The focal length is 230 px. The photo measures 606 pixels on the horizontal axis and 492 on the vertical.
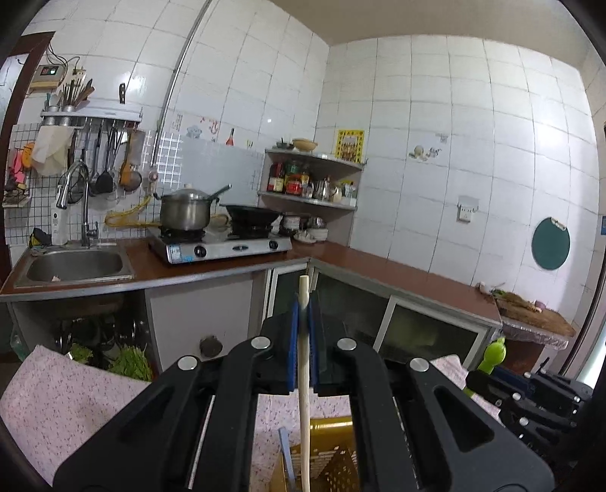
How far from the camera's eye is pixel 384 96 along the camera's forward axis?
153.6cm

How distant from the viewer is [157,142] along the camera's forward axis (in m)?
0.996

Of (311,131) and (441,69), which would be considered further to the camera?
(311,131)

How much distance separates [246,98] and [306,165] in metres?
0.691

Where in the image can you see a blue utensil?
(286, 454)

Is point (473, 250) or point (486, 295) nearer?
point (486, 295)

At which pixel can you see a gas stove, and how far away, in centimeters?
(220, 246), 96.0 centimeters

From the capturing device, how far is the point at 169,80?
3.025ft

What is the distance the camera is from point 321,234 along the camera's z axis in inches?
72.14

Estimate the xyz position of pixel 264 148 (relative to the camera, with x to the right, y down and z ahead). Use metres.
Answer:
(-0.281, -0.696, 1.625)

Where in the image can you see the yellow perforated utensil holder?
[333,454]

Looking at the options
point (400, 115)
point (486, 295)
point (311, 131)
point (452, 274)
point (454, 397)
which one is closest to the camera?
point (454, 397)

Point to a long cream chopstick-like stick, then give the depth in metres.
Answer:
(304, 379), 0.104 metres

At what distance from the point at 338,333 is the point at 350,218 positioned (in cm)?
178.0

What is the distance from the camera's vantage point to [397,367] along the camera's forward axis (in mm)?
65

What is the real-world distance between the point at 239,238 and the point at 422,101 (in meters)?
1.608

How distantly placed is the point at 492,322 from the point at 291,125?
1.909 m

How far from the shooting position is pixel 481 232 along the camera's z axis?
3.902ft

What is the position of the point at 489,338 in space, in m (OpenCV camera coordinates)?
(0.829, 0.428, 0.722)

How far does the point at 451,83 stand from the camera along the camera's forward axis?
1.167 meters

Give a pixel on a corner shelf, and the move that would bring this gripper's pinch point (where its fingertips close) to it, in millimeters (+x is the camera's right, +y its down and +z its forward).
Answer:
(311, 178), offset (68, -548, 1693)

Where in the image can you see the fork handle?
[492, 356]

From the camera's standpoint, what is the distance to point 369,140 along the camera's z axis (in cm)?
166.8
